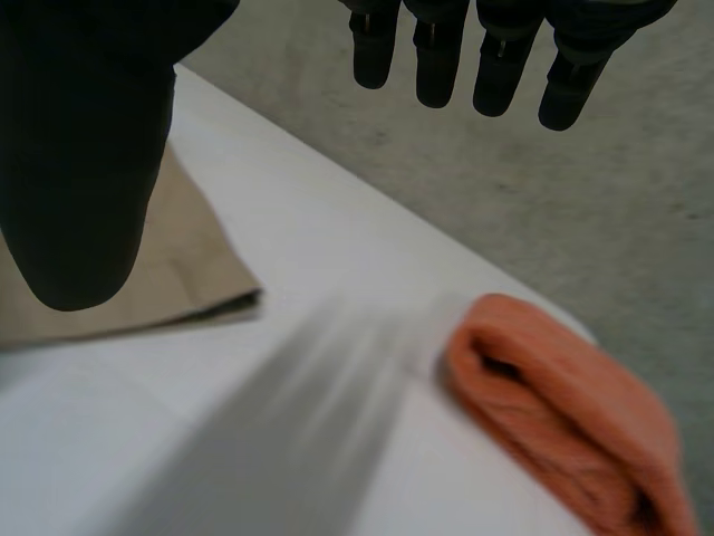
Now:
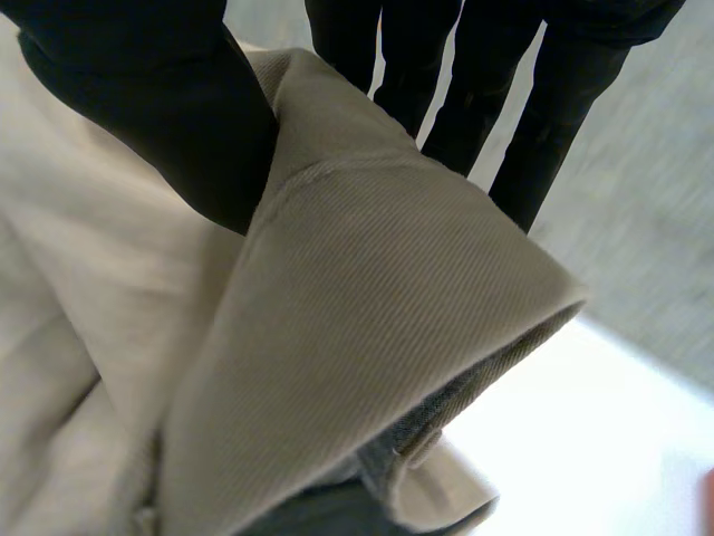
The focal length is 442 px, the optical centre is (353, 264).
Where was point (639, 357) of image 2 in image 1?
[455, 245]
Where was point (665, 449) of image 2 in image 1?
[446, 295]
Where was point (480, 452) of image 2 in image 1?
[275, 278]
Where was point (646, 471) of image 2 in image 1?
[422, 304]
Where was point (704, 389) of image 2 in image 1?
[502, 268]
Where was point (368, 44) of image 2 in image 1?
out of view
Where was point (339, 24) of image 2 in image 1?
out of view
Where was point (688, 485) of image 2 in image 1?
[454, 314]
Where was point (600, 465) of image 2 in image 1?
[384, 297]
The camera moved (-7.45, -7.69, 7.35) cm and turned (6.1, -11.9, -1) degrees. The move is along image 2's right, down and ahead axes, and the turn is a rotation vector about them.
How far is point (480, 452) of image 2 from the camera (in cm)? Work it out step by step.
In image 1: (275, 278)
Lens distortion: small
With the camera's turn undone = (275, 278) rotated by (-6.1, 11.9, 1) degrees = (367, 324)
Disparity in y = 324 - 452 = -128 px
Pixels from centre = 324 - 264 = 60 px
Depth = (focal length * move down - pixels from centre * move ahead) / disparity = (442 * (-7.69) - 60 * 7.35) / (-128) = (-3398.98 - 441) / (-128) = -3839.98 / (-128) = 30.0 cm
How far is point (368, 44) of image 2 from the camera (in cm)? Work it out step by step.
In image 1: out of view, so can't triangulate
Depth: about 12.7 cm
